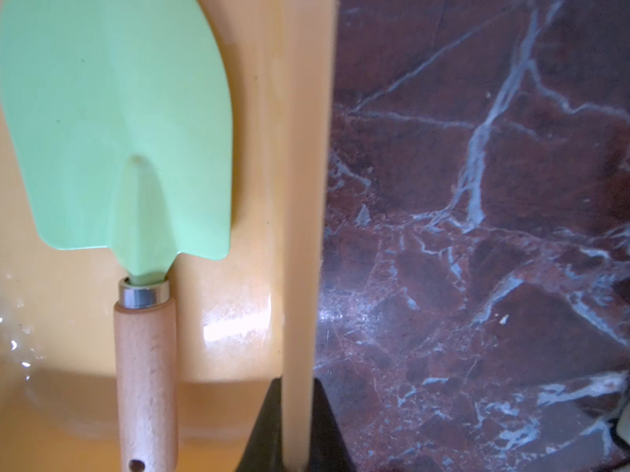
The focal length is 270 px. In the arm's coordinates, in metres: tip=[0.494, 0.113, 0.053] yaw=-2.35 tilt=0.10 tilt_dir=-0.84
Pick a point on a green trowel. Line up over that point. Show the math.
Green trowel: at (114, 89)
Where the gripper would land: (295, 311)
Offset right in the picture ≈ -0.057 m
Offset up in the picture ≈ 0.092 m
Picture right, in the arm's axes = (cos(yaw), sin(yaw)) = (cos(-2.35), sin(-2.35)) = (-0.703, -0.711)
Picture up, in the arm's axes = (-sin(yaw), cos(yaw)) = (0.711, -0.703)
Move = offset right * picture right + offset up * picture up = -0.057 * (-0.703, -0.711) + 0.092 * (0.711, -0.703) = (0.105, -0.024) m
New position = tip + move = (0.494, 0.113) + (0.105, -0.024) = (0.599, 0.089) m
Distance to move = sqrt(0.105^2 + (-0.024)^2) = 0.108 m
Lined up to begin with (within 0.02 m)? 0.108 >= 0.02, so no
